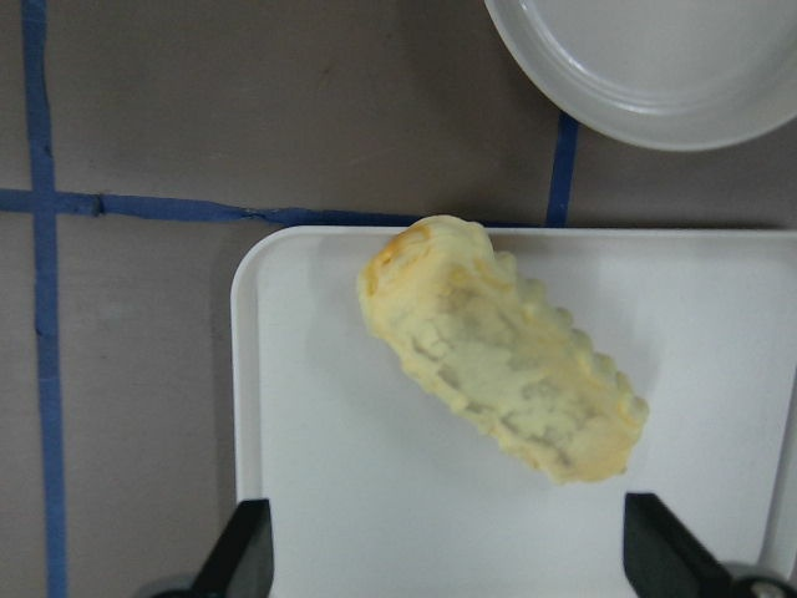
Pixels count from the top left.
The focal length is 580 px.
pointing line of jaws within 1.9 centimetres of the bread
no
How far must the end effector travel sideways and vertically to aim directly at the plate at (670, 74)?
Roughly 11.2 centimetres right and 15.2 centimetres up.
Forward distance along the gripper's axis, fingertips to the bread?
8.4 centimetres more.
